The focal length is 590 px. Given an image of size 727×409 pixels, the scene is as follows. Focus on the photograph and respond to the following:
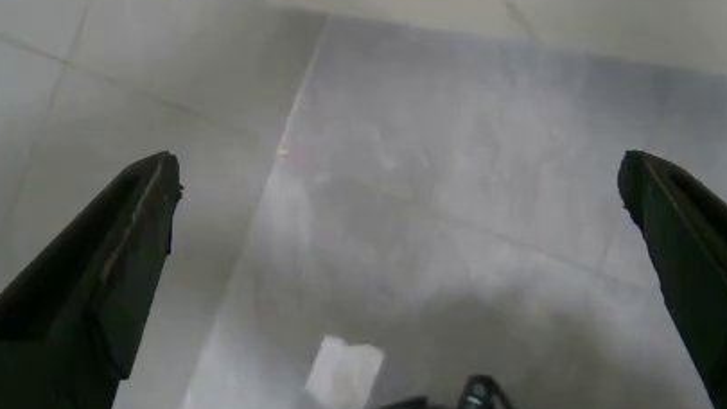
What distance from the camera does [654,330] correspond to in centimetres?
64.3

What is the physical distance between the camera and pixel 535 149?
29.50 inches

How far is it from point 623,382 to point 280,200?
569 mm

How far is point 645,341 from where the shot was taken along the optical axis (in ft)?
2.123

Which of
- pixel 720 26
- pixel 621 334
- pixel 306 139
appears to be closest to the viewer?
pixel 720 26

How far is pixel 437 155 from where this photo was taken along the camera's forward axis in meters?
0.829

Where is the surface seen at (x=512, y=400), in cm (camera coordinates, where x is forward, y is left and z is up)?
(71.7, -17.8, -23.5)

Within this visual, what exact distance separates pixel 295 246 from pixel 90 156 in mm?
332

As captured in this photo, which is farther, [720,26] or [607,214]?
[607,214]

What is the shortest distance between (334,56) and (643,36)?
0.547 meters

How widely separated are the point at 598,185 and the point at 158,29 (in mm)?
592

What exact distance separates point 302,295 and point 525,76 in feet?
1.511

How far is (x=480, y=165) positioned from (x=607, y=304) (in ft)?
0.771

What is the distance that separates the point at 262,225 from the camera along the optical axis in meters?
0.987

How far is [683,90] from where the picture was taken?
2.171 feet

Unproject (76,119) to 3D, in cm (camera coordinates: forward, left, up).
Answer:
(72.9, 36.1, 10.8)

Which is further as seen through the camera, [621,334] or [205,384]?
[205,384]

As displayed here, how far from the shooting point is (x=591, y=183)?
27.73 inches

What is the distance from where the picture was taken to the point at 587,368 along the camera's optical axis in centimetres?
67.5

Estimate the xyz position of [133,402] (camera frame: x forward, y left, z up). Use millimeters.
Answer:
(948, 367, -316)

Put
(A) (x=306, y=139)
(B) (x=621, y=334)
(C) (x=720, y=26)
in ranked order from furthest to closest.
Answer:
(A) (x=306, y=139) → (B) (x=621, y=334) → (C) (x=720, y=26)

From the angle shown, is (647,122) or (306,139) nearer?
(647,122)

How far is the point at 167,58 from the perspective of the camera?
79.0 centimetres
